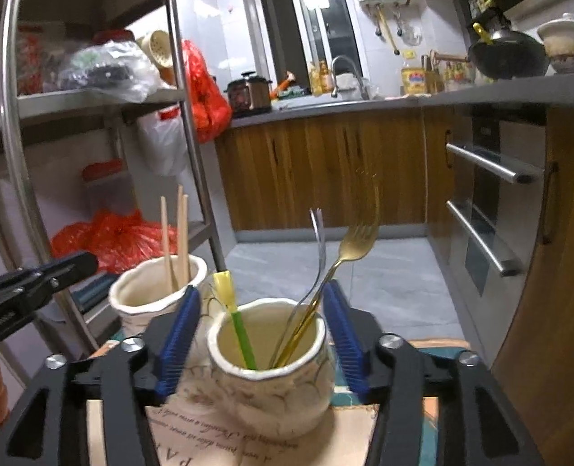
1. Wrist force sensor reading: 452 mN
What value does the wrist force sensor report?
452 mN
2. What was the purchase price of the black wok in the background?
The photo cannot show that.
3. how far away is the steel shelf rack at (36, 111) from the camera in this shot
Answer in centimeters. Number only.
28.9
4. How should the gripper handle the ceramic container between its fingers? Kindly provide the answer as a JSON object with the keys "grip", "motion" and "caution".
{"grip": "gentle but firm, on opposite sides of the body", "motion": "slow and upright", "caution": "avoid tilting it, as the contents may fall out, and avoid knocking it, as ceramic may chip"}
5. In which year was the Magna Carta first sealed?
1215
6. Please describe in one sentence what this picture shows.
The picture shows a robotic gripper with blue-lined fingers positioned around a cream-coloured ceramic cup holding several utensils, in a kitchen with wooden cabinets and a metal shelf rack.
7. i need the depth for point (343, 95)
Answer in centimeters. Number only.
169.3
